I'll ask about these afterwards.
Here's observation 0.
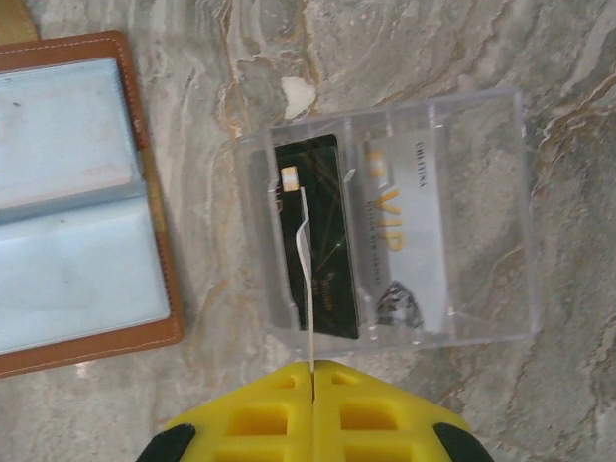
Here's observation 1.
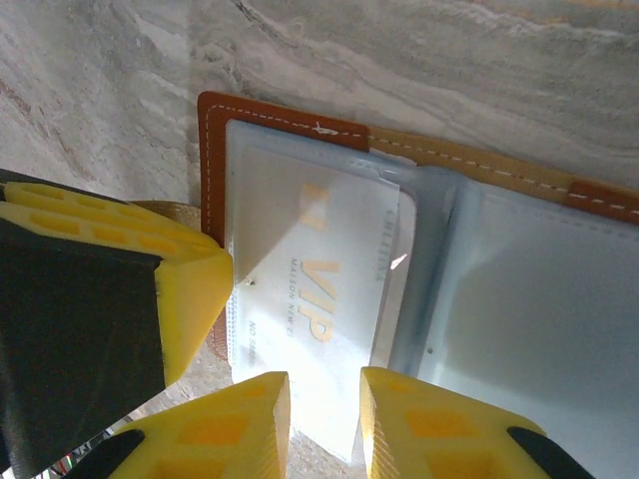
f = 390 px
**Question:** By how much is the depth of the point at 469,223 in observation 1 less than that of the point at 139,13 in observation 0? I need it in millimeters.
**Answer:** 110

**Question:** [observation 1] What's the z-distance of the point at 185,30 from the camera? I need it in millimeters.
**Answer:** 119

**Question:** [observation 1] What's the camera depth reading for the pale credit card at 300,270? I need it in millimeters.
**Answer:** 109

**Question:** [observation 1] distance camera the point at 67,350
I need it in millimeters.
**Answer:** 84

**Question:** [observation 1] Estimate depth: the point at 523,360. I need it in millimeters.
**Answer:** 84

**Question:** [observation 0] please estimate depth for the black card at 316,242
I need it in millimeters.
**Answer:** 176

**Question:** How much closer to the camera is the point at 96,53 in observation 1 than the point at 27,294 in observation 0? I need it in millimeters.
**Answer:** 41

